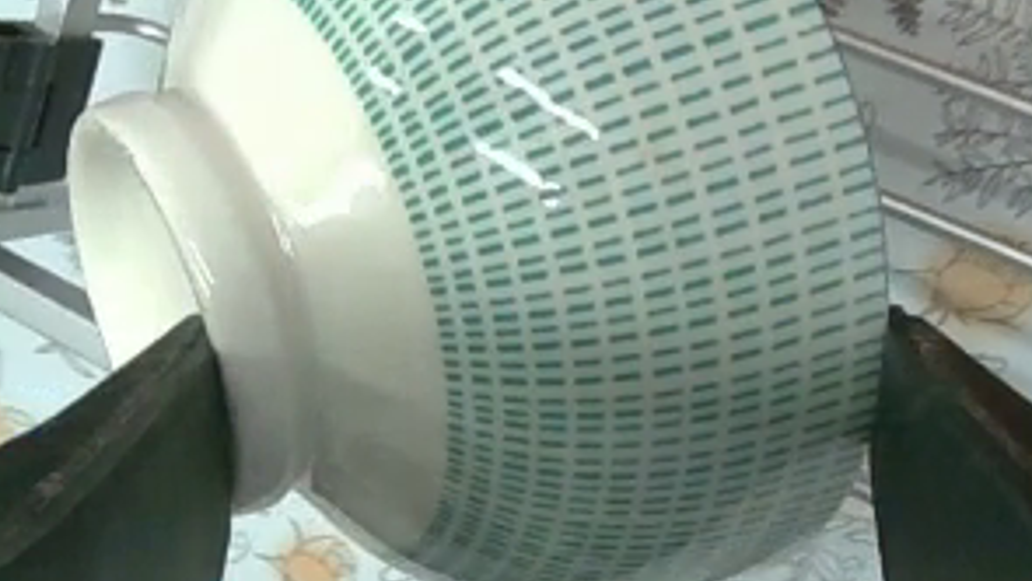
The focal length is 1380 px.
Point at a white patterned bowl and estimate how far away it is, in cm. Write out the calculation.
Location: (498, 176)
Edges: (222, 349), (832, 43)
Size in pixels = √((832 - 222)² + (349 - 43)²) = 682 px
Real size ≈ 6.6 cm
Depth = focal length × real size / size in pixels = 1380 × 6.6 / 682 = 13.4 cm
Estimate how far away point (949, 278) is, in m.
0.269
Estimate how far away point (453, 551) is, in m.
0.143
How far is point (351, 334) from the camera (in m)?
0.134
